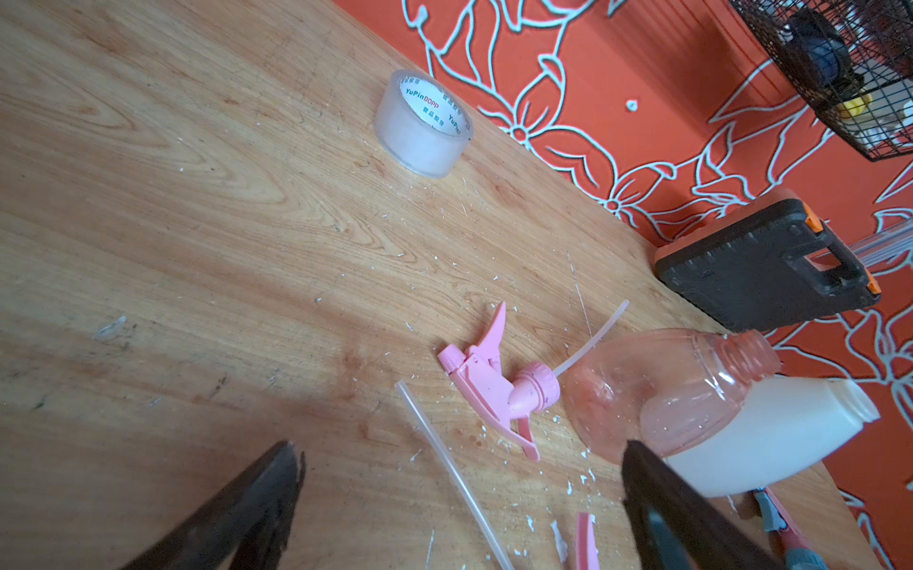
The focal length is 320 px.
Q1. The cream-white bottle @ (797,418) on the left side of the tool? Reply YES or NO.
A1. NO

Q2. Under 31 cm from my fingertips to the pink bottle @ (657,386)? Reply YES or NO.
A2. YES

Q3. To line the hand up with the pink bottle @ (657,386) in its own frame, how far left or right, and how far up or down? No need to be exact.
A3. 13 cm to the right / 7 cm down

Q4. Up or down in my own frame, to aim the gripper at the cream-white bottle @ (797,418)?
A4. down

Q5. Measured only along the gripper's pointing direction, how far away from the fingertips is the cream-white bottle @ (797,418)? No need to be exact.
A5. 9 cm

